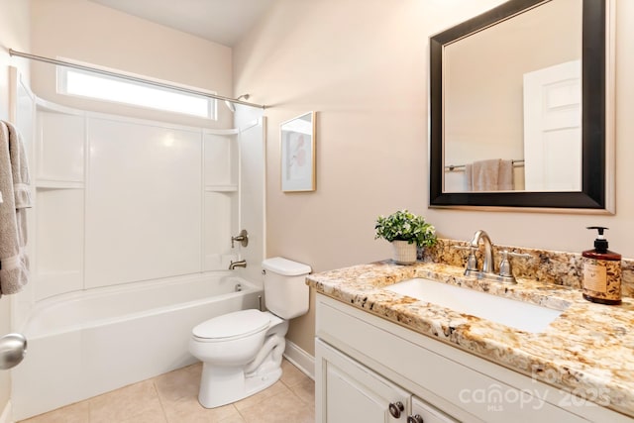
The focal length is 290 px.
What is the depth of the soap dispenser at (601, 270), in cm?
75.3
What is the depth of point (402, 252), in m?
1.206
